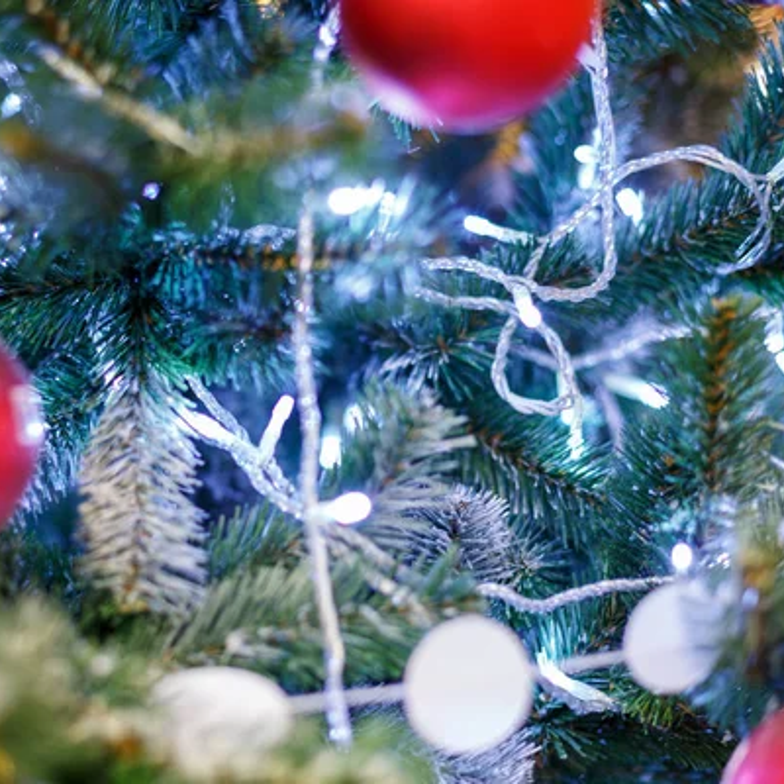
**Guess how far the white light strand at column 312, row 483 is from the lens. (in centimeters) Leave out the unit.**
38.7

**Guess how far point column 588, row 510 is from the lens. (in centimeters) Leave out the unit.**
52.6

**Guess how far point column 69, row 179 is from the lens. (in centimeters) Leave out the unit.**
37.5

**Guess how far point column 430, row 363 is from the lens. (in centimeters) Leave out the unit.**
55.6

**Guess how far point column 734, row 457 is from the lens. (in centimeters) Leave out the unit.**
42.0

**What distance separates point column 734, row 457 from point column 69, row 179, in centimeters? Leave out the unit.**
19.2

